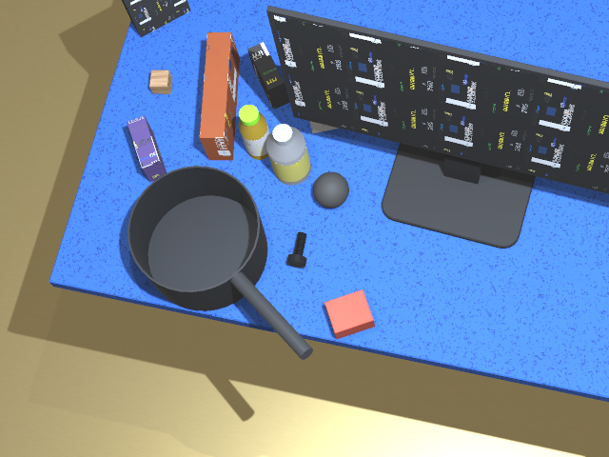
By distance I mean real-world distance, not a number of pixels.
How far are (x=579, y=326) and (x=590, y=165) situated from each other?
0.272 metres

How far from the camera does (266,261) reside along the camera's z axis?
186.6 centimetres

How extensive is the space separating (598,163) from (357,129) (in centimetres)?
36.1

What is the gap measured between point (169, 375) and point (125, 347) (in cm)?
12.8

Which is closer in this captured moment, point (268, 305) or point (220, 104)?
point (268, 305)

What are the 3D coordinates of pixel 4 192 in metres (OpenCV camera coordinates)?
(-0.744, -0.088, 2.946)

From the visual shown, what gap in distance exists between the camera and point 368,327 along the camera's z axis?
5.933 feet

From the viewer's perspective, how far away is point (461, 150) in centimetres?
173.4

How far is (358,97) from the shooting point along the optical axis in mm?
1670

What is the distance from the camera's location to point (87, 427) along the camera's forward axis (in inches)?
107.38

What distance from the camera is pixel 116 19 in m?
3.079

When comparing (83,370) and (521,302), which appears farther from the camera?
(83,370)

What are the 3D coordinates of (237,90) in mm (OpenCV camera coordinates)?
(-111, -227, 1967)

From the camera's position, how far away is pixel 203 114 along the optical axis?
186.1 cm

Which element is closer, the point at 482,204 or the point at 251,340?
the point at 482,204

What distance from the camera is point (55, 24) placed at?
309.2cm

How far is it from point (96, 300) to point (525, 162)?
1413mm
